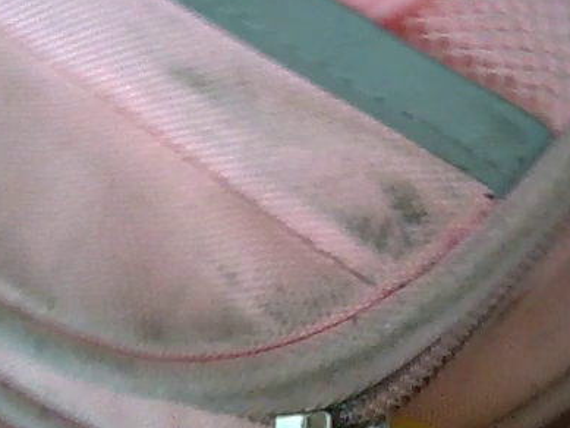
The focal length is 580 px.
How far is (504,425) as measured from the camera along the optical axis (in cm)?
9.4

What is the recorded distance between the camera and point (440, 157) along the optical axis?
0.08 metres

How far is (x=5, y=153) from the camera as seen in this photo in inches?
4.50

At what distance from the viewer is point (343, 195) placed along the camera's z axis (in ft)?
0.29

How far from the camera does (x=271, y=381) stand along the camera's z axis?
8.2 centimetres

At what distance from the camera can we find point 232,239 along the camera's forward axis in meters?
0.10

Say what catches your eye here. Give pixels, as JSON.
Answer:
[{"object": "grey reflective strip", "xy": [308, 22]}]
